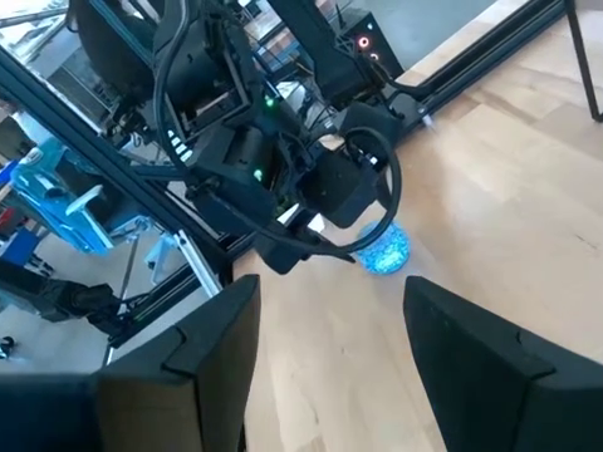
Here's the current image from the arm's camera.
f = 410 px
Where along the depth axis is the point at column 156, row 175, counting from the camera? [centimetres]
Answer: Close to 62.0 cm.
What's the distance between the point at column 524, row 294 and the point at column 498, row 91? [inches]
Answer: It comes to 13.5 in.
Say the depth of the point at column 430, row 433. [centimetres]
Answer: I'd estimate 33.9 cm.
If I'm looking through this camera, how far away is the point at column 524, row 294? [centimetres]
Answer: It's about 36.7 cm away.
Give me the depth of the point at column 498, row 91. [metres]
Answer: Close to 0.582 m.
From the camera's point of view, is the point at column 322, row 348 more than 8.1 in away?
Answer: Yep
